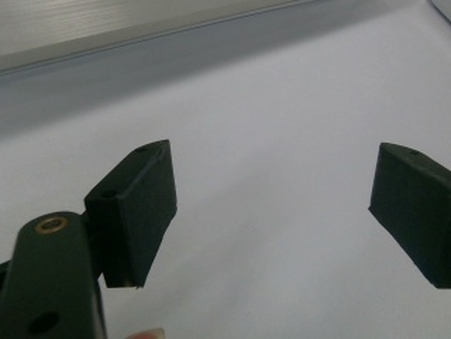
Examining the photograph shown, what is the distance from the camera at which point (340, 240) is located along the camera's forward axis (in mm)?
175

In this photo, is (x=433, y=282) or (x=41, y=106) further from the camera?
(x=41, y=106)

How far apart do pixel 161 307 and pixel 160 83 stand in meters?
0.141

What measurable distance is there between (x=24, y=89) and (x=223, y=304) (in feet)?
0.553

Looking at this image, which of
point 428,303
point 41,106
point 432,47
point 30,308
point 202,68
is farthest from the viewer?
point 432,47

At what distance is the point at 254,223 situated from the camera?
172 mm

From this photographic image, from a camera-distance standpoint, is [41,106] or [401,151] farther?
[41,106]

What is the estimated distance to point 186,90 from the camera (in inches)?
8.44

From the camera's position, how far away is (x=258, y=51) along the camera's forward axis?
0.822ft

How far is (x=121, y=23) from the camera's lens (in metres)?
0.216

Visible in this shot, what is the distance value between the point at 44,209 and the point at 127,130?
0.201 ft

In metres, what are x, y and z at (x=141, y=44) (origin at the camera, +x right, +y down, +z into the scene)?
(-0.061, -0.091, 0.229)

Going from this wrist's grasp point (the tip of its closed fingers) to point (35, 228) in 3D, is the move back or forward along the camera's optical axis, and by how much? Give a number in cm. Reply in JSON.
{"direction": "back", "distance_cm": 3.2}

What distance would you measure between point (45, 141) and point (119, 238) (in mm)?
128

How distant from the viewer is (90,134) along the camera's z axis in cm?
18.4

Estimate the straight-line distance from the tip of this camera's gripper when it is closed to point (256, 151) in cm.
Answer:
9.2

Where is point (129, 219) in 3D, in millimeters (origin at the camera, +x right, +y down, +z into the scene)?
(-23, 12, 77)

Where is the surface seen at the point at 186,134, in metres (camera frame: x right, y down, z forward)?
(-0.024, -0.022, 0.196)

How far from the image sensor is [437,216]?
0.074 meters

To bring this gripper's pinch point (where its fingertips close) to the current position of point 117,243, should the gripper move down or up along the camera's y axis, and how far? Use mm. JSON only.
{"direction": "down", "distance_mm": 23}

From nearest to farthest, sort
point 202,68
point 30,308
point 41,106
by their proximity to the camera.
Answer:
point 30,308, point 41,106, point 202,68

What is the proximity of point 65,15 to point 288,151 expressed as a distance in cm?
17.1

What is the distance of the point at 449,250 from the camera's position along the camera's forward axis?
2.84 inches

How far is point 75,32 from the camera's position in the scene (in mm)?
204

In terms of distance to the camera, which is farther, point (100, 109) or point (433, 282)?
point (100, 109)

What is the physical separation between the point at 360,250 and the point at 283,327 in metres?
0.065

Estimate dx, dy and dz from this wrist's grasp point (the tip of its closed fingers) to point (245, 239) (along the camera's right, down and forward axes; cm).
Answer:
(-0.3, 4.3, 6.0)
